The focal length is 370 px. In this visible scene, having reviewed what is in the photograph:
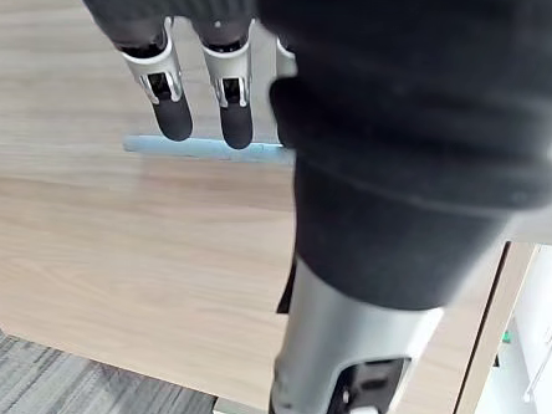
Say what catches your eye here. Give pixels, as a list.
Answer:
- pale bar (205,147)

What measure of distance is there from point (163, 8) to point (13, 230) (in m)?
0.568

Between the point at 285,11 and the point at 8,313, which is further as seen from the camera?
the point at 8,313

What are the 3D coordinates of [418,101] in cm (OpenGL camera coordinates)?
(1.5, 1.1, -4.1)

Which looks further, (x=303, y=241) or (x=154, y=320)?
(x=154, y=320)

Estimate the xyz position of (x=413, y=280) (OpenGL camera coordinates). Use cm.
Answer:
(2.6, -1.4, -7.2)

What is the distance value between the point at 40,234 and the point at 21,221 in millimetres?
31

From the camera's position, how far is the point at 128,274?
49.5cm

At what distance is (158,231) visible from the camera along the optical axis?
1.414 ft

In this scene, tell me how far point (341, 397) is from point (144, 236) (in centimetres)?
38.2

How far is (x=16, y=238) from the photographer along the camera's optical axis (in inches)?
21.35

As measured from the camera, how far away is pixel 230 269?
42.4 cm

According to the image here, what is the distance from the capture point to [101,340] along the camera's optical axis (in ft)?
2.031

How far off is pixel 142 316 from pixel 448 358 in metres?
0.396

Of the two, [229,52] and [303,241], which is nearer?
[303,241]

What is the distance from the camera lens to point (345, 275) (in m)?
0.073

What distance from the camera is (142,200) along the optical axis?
0.412 m

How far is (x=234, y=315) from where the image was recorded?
0.467 meters
